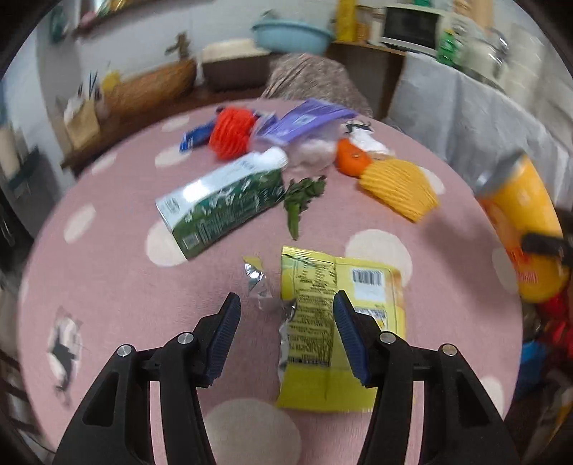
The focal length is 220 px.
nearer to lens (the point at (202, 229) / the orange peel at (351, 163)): The point at (202, 229).
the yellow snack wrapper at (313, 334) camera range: 143 mm.
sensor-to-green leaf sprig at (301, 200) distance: 222 mm.
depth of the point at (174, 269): 182 mm.
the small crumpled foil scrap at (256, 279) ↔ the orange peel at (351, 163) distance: 180 mm.
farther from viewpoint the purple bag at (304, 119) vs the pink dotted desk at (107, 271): The purple bag.
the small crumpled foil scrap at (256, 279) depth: 179 mm.
